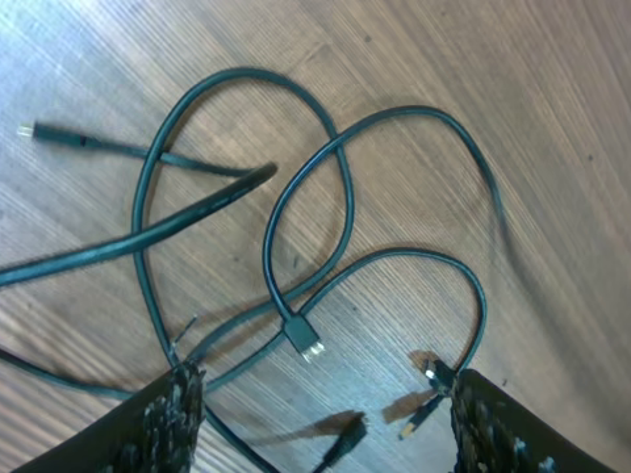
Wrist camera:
Depth of pixel 468,389 from the viewer?
3.4 inches

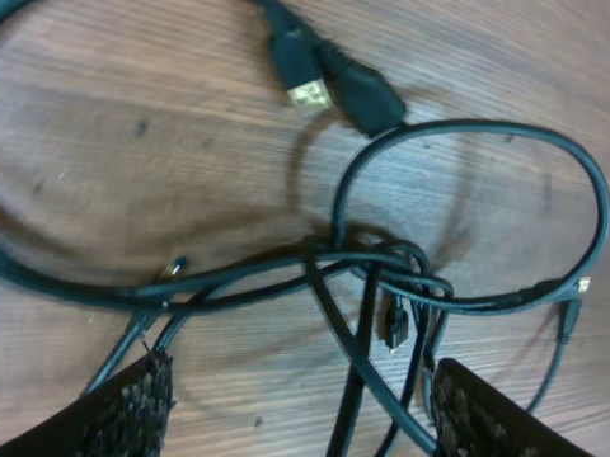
Depth of pixel 496,180 from the viewer?
9.2 inches

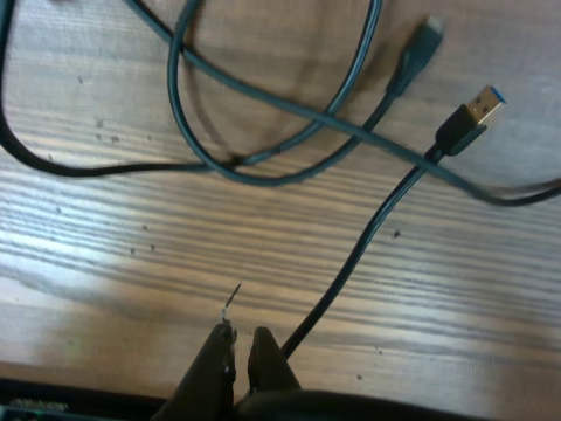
Depth of pixel 401,399 from the viewer?
13.1 inches

